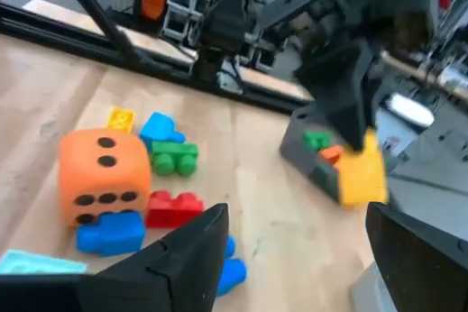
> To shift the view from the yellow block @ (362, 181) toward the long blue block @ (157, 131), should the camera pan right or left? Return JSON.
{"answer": "left"}
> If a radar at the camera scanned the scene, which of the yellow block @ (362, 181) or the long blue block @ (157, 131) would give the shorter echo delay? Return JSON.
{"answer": "the yellow block"}
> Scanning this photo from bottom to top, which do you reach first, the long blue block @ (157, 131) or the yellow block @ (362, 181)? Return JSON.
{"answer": "the yellow block"}
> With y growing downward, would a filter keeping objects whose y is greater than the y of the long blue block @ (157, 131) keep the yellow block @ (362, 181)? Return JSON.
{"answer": "yes"}
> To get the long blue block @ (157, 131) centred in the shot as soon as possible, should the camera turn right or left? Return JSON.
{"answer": "left"}
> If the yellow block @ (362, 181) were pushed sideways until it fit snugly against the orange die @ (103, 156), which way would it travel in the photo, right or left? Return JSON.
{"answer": "left"}
